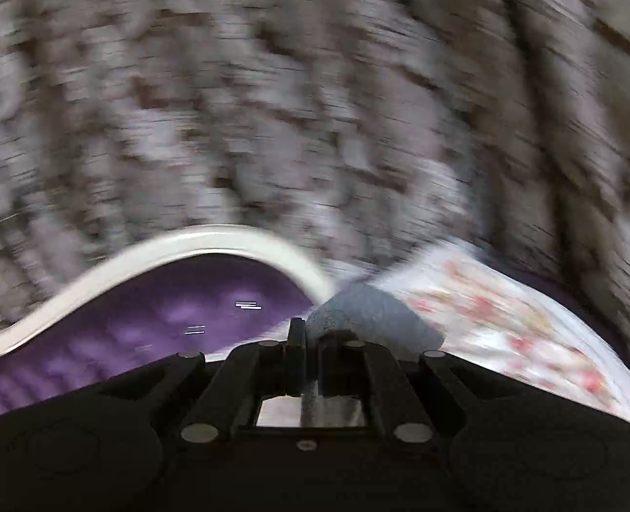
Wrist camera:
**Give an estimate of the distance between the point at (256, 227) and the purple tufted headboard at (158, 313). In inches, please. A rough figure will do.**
Approximately 8 inches.

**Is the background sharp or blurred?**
The background is blurred, as if the camera was moving.

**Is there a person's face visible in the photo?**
No, there isn't.

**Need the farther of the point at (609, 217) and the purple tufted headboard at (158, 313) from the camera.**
The purple tufted headboard at (158, 313), I'd say.

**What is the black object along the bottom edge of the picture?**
A robot gripper

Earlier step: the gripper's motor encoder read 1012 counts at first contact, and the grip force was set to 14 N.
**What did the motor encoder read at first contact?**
The motor encoder read 1012 counts at first contact.

